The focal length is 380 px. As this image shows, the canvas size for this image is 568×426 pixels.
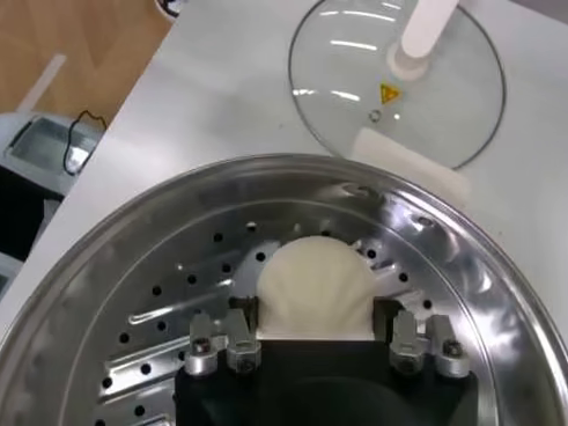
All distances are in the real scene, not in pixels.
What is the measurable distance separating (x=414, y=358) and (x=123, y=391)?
0.614 ft

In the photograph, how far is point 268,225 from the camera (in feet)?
0.89

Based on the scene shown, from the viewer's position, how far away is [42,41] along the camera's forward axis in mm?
1312

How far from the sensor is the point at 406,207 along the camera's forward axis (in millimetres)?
221

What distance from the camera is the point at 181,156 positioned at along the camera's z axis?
453 mm

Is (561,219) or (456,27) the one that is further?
(456,27)

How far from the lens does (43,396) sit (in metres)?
0.21

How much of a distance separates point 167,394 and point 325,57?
425 millimetres

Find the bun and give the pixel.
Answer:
(312, 287)

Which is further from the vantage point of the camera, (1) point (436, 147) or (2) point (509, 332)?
(1) point (436, 147)

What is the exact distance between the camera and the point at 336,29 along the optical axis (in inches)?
20.03

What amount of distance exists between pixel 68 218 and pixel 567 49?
0.67 meters

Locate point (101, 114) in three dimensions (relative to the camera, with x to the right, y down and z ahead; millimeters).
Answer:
(-583, -315, 1240)

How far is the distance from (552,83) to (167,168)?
508mm

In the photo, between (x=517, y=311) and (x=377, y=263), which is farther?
(x=377, y=263)

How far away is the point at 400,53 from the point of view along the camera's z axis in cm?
44.7

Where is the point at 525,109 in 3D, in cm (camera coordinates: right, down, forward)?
(31.1, -13.3, 48.3)

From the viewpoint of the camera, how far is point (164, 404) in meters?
0.24
